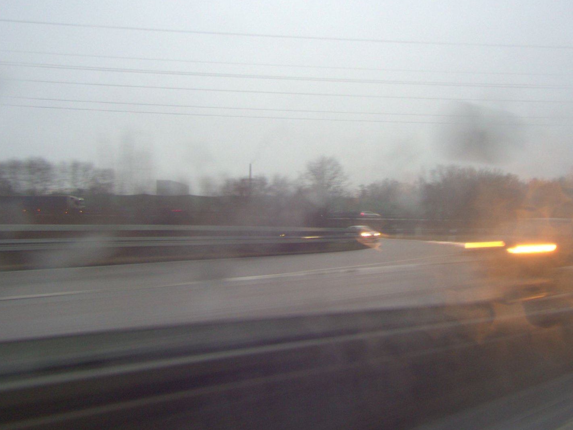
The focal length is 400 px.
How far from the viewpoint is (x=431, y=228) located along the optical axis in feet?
178

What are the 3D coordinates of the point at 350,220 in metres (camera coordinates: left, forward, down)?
(-3.95, 24.36, 0.32)

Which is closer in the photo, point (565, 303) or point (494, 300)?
point (494, 300)

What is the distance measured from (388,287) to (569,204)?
50.8m

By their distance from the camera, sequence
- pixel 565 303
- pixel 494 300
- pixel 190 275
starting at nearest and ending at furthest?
pixel 494 300 → pixel 565 303 → pixel 190 275

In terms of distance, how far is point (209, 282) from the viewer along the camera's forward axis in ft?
28.1

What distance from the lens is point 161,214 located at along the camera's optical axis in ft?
63.6

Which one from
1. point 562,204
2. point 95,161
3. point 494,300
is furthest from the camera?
point 562,204

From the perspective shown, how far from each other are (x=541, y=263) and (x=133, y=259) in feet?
39.7

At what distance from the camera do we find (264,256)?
52.9 feet

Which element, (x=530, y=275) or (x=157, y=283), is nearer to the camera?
(x=157, y=283)

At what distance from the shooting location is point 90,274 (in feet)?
40.2

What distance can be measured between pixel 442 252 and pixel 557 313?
1089 centimetres

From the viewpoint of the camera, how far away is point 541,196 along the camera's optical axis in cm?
4875

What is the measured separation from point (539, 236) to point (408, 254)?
409 cm

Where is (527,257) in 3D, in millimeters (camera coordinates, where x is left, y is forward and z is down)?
(-6776, 11099, 1152)

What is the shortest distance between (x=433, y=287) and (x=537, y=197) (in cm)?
4955

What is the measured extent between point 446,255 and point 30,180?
15.4 metres

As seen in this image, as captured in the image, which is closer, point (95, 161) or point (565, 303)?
point (565, 303)

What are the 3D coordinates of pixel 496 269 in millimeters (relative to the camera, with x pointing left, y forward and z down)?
(-6125, 11533, 1518)

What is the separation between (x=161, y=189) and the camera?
1865 cm

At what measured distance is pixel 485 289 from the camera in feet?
19.8

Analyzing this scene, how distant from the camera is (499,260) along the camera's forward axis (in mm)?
11564
